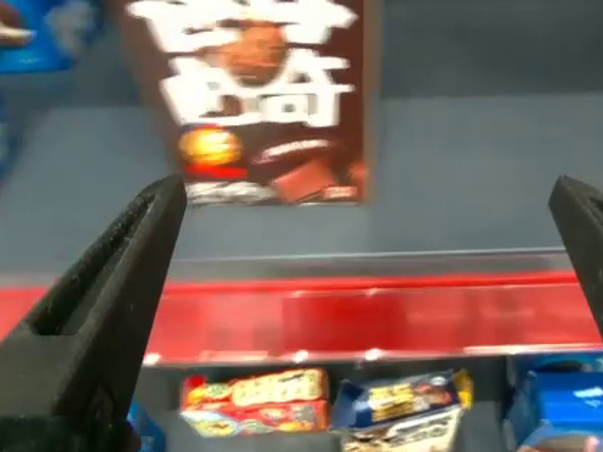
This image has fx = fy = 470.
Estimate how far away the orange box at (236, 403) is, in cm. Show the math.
True span: about 15.1 cm
Endpoints: (180, 407), (326, 398)
Apparent span = sqrt((326 - 180)^2 + (407 - 398)^2) = 146 px
Distance from the camera = focal length * true span / apparent span = 470 * 15.1 / 146 = 48.6 cm
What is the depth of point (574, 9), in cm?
36.1
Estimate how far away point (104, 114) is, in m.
0.289
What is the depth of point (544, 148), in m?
0.251
